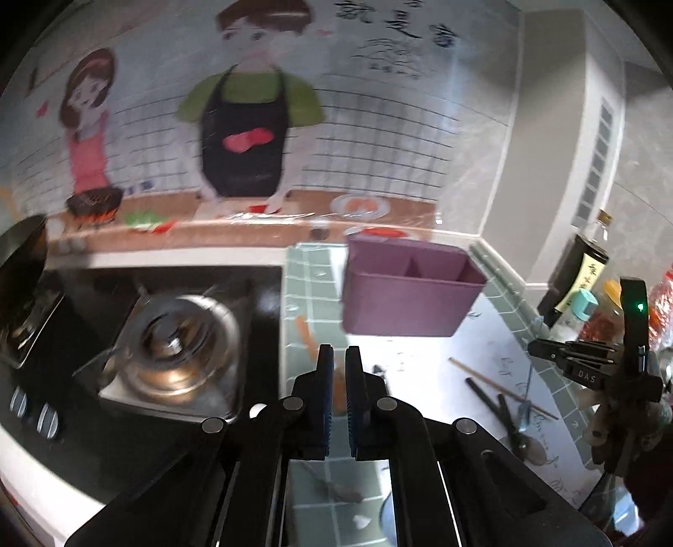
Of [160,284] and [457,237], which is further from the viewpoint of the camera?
[457,237]

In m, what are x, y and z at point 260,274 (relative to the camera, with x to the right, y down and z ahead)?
(-0.131, -0.017, 0.427)

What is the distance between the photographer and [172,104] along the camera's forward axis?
0.31 m

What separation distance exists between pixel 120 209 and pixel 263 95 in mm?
386

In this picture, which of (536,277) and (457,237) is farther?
(457,237)

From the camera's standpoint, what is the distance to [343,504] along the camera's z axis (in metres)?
0.17

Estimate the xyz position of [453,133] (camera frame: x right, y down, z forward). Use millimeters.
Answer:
(233, -303, 417)

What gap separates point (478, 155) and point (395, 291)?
1.309 ft

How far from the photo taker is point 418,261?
1.192 ft

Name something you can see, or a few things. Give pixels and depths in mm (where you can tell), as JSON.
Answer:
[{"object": "black hob", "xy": [105, 425]}, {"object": "gas burner", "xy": [181, 341], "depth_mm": 259}]

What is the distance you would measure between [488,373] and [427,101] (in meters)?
0.48

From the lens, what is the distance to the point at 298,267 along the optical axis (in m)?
0.46

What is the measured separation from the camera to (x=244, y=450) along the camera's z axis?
2.22 inches

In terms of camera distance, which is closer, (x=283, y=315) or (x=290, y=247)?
(x=283, y=315)

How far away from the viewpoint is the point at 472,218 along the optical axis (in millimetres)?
544

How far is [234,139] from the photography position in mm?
380

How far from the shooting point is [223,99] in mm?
329

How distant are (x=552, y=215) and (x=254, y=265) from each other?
22.12 inches
